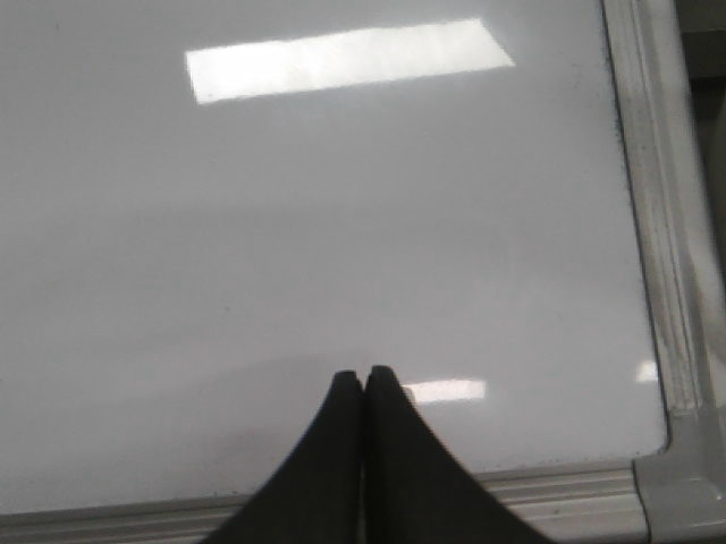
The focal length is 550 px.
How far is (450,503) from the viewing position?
0.226 feet

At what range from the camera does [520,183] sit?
0.668 ft

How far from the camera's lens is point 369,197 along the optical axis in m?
0.201

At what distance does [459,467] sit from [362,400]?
0.090 ft

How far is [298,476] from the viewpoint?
76 millimetres

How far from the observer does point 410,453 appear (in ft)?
0.267

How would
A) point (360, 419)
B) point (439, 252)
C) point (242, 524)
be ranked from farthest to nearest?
point (439, 252) > point (360, 419) > point (242, 524)

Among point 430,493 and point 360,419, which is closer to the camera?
point 430,493

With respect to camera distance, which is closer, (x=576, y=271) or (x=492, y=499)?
(x=492, y=499)

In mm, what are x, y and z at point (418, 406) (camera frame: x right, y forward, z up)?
(18, 197, -52)

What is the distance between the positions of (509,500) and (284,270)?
11.5cm

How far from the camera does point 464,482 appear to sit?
0.247 feet

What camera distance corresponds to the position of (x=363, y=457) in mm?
96

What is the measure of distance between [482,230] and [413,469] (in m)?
0.135

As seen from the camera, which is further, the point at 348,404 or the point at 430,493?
the point at 348,404

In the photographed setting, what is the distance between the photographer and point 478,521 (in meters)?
0.064

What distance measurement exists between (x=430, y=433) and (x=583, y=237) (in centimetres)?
14.1

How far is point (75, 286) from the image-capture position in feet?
0.642

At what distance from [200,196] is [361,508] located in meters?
0.139

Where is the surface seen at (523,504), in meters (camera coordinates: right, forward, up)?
(0.055, 0.197, -0.086)

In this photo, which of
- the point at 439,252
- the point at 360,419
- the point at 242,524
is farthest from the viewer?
the point at 439,252

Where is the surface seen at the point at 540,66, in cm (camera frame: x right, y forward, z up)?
(6.5, 20.9, 7.3)

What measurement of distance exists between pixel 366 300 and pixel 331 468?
0.121 meters
